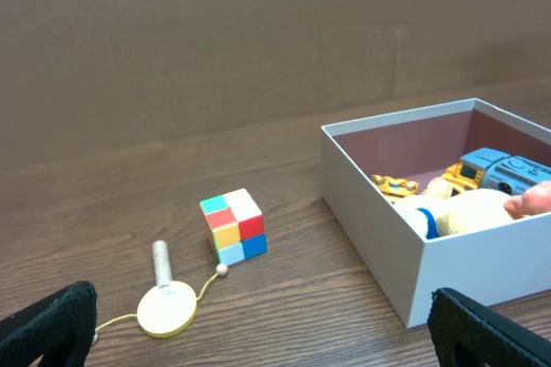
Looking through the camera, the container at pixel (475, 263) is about 24 centimetres away.
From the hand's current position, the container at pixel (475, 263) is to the right.
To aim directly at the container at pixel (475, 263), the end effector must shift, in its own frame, down.
